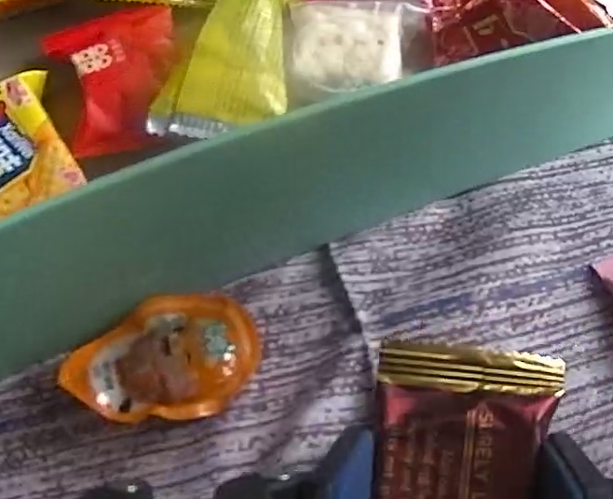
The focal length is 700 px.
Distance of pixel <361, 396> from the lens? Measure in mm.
Roughly 171 mm.
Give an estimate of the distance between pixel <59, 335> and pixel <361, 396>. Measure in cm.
Best guess: 8.2 cm.
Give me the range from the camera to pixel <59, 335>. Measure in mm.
177 mm from the camera.
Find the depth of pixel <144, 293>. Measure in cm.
18.1 cm, roughly.
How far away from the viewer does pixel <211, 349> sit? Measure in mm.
Close to 167 mm.
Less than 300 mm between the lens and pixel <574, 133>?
yes
